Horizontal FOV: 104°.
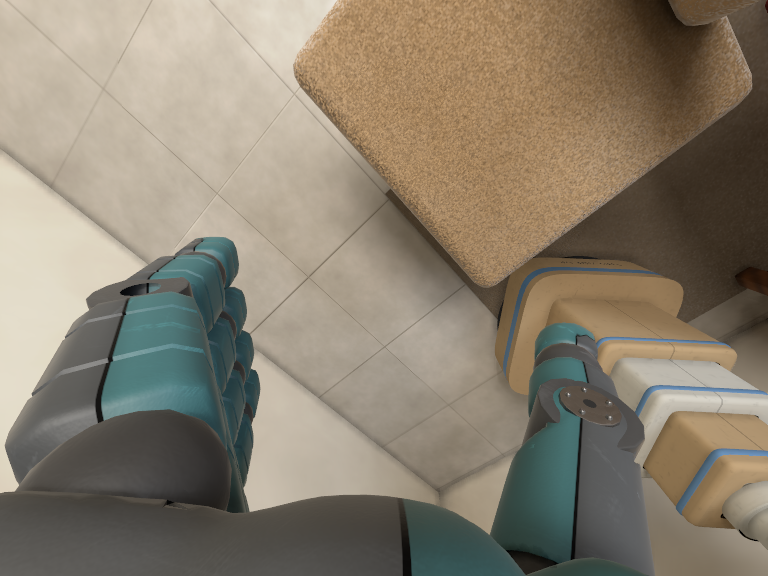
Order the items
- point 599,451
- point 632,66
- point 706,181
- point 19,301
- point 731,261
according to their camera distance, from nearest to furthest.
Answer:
point 599,451 < point 632,66 < point 19,301 < point 706,181 < point 731,261

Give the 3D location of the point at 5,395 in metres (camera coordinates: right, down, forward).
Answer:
(-0.887, 0.252, 0.696)

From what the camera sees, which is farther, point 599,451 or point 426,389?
point 426,389

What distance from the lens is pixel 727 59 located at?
48.4cm

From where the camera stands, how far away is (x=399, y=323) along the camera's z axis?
4.185 feet

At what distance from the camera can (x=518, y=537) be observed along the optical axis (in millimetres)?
69

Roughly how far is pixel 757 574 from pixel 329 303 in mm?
1511

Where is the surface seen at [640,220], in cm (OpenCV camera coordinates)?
(91.5, -24.1, 105.8)

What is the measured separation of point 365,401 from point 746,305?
64.03 inches

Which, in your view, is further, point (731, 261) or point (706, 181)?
point (731, 261)

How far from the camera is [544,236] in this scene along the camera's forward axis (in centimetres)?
60.9

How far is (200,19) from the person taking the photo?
2.934 feet

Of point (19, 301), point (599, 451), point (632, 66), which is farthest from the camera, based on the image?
point (19, 301)

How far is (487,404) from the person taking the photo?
1.430 m

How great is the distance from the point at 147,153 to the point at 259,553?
4.618ft

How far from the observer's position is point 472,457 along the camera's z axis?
1576mm

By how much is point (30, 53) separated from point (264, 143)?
2.508ft

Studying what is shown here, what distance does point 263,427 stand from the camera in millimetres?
1138

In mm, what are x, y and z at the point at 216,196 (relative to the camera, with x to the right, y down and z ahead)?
(-620, -339, 1099)

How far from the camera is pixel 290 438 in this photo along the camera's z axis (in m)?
1.196

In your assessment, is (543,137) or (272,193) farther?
(272,193)

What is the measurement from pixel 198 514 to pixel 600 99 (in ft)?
2.340

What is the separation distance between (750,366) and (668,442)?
91.6 cm
